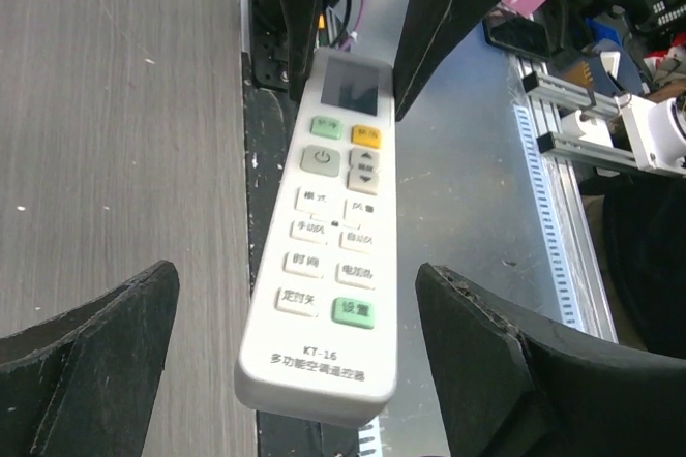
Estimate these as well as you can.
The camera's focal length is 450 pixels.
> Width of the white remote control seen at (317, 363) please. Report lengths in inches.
It measures about 1.3 inches.
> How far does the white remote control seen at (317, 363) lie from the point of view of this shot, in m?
I'd say 0.097 meters.
